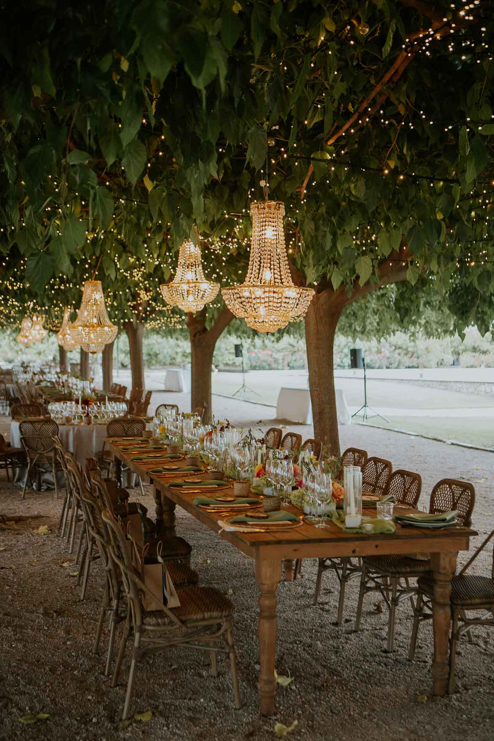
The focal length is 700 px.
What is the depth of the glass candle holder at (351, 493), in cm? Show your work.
Edges: (352, 465), (353, 528)
Physical size ≈ 35.3 cm
Apparent size = √((353 - 352)² + (528 - 465)²) = 63 px
Depth = focal length · physical size / apparent size = 700 · 35.3 / 63 = 392.2 cm
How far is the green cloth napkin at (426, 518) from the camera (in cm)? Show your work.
Edges: (394, 519), (458, 516)
Physical size ≈ 35.2 cm
Apparent size = √((458 - 394)² + (519 - 516)²) = 64 px
Depth = focal length · physical size / apparent size = 700 · 35.2 / 64 = 385.0 cm
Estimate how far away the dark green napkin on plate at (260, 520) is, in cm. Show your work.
Edges: (228, 522), (300, 518)
Physical size ≈ 41.1 cm
Apparent size = √((300 - 228)² + (522 - 518)²) = 72 px
Depth = focal length · physical size / apparent size = 700 · 41.1 / 72 = 399.6 cm
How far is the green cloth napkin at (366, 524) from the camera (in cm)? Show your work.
Edges: (331, 518), (395, 531)
Physical size ≈ 35.0 cm
Apparent size = √((395 - 331)² + (531 - 518)²) = 65 px
Depth = focal length · physical size / apparent size = 700 · 35.0 / 65 = 376.9 cm
